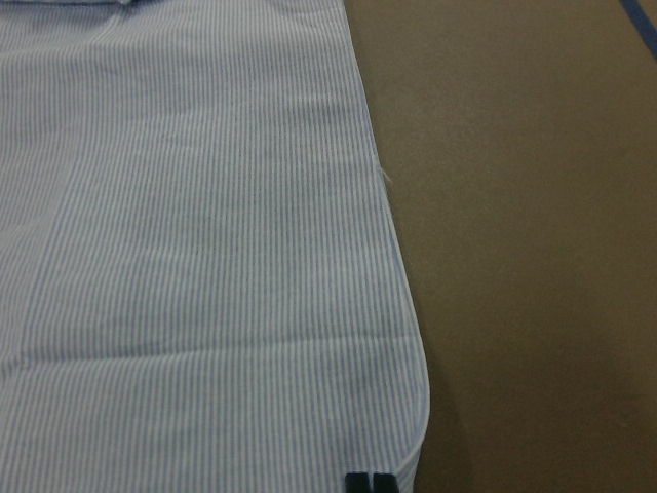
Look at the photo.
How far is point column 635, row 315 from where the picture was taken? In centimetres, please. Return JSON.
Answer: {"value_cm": 18.5}
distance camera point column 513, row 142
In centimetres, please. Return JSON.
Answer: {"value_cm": 23.2}
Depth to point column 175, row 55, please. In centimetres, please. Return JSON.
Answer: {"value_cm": 26.9}
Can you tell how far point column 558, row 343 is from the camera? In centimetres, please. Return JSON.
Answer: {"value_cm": 18.2}
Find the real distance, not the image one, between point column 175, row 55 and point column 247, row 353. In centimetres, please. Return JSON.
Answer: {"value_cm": 18.0}
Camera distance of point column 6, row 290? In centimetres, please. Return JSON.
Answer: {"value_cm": 20.6}
